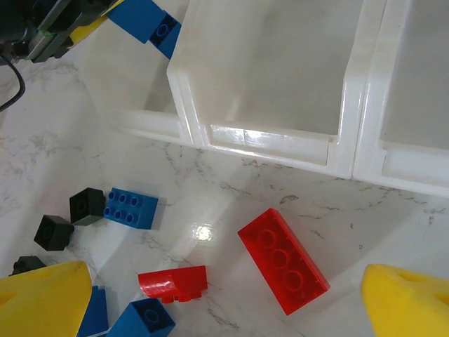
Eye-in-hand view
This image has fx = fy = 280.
**Question:** If my eyes are on the marble and I'm where the camera is, should I glance left or right to spot the blue block at (130, 208)?
a) right
b) left
**Answer:** a

**Question:** If this photo were rotated 90 degrees clockwise, would the blue block at (130, 208) be below or above the marble?
a) above
b) below
**Answer:** b

**Question:** Which side should I shove the blue brick at (94, 323) from, left or right, so it slides out of the frame across the closer side edge?
a) left
b) right
**Answer:** b

